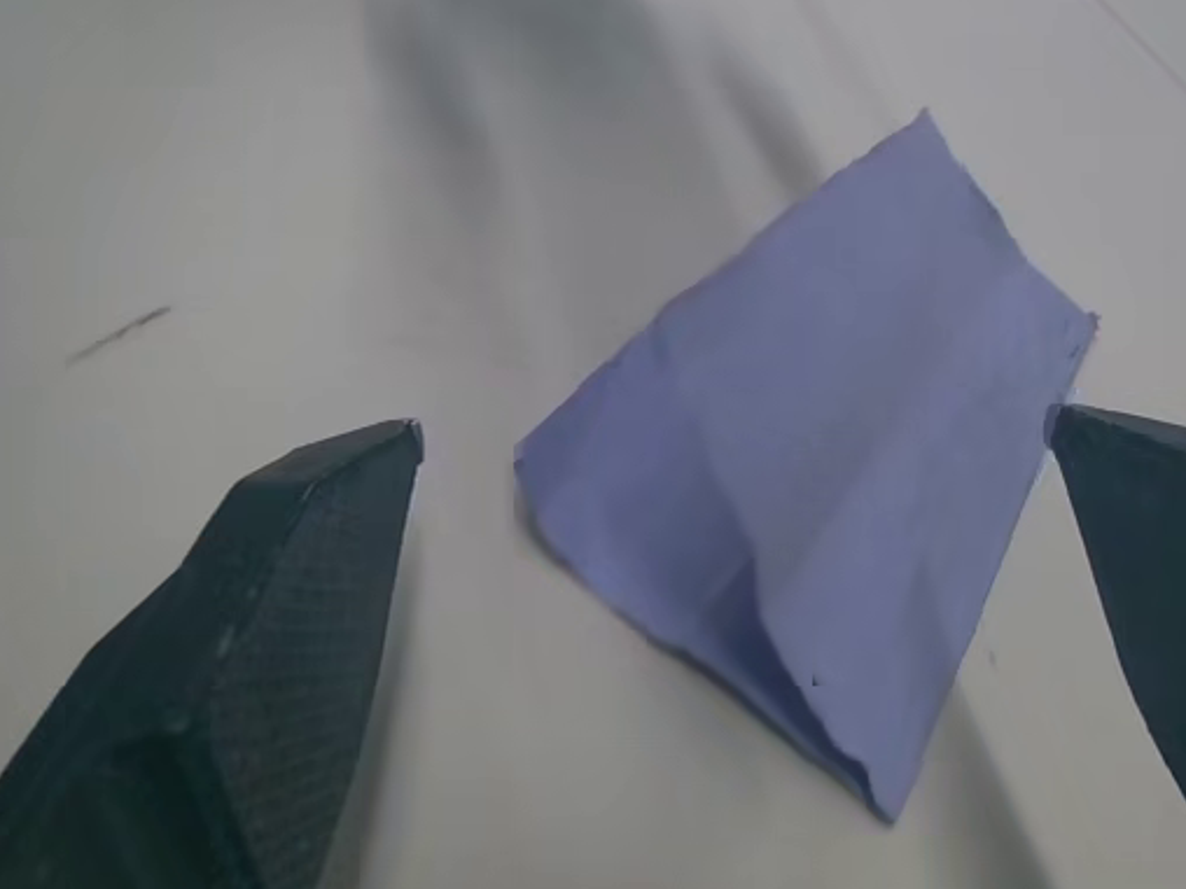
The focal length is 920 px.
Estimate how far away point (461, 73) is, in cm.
19.1
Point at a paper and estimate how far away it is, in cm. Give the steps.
Location: (839, 432)
Endpoints: (694, 286), (987, 594)
Span in pixels = √((987 − 694)² + (594 − 286)²) = 425 px
Physical span ≈ 7.1 cm
Depth = focal length × physical span / span in pixels = 920 × 7.1 / 425 = 15.4 cm
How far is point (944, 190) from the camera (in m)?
0.225
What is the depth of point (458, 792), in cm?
9.8
